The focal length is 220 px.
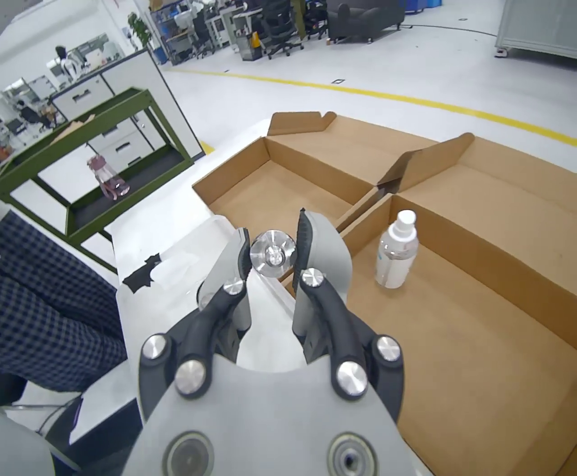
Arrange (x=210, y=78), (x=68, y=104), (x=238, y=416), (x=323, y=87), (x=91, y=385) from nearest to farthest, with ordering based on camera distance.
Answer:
1. (x=238, y=416)
2. (x=91, y=385)
3. (x=68, y=104)
4. (x=323, y=87)
5. (x=210, y=78)

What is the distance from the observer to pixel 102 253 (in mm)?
1513

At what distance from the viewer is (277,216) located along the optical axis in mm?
441

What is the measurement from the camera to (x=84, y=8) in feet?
13.19

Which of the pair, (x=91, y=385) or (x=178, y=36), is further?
(x=178, y=36)

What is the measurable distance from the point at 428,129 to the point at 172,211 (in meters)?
1.64

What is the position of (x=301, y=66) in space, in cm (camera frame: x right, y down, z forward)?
(29.7, -219.6, 286.0)

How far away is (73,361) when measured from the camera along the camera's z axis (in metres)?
0.56

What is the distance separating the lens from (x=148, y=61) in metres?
1.45

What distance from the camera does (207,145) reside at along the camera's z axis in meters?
2.12

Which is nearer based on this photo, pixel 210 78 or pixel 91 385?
pixel 91 385

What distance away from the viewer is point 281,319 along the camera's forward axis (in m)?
0.32

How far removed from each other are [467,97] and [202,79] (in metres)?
4.05

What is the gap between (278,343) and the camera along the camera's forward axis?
0.30m

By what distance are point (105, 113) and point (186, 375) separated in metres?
1.07

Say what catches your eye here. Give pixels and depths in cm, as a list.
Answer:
- cardboard box [451,325]: 24.8 cm

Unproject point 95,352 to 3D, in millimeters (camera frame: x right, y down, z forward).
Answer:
(-554, 378, 610)

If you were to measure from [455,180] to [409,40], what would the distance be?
3529 mm
